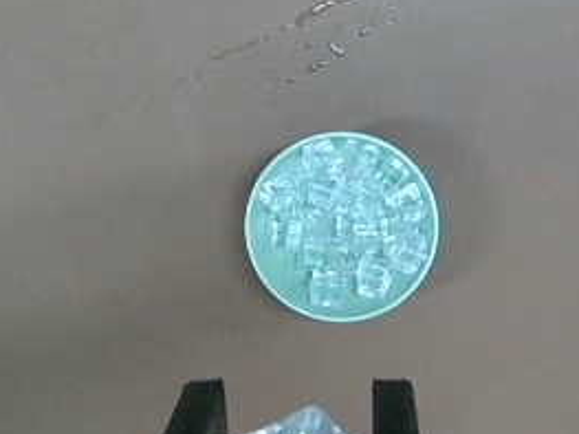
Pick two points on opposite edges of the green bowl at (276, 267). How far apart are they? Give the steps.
Real size ~ 13.5 cm
Edges: (274, 159), (410, 294)
Size in the image = sqrt((410 - 274)**2 + (294 - 159)**2) = 192 px
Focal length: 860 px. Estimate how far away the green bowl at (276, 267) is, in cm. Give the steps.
Depth = focal length * real size / size in the image = 860 * 13.5 / 192 = 60.5 cm
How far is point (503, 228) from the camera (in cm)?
64.4
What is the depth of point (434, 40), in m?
0.630
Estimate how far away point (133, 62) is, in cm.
63.1
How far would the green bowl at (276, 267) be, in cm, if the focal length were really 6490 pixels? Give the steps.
Depth = focal length * real size / size in the image = 6490 * 13.5 / 192 = 456.3 cm
